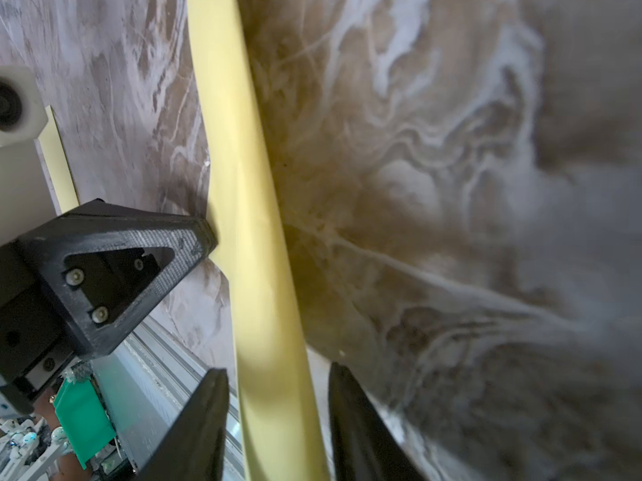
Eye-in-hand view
The yellow paper located at 271,337 sideways from the fingers: how far (centimeters)?
0.3 to the left
In the wrist cam view, is the yellow paper located at 271,337 up or down from where the gripper points, and by how much (centimeters)?
1.4 up
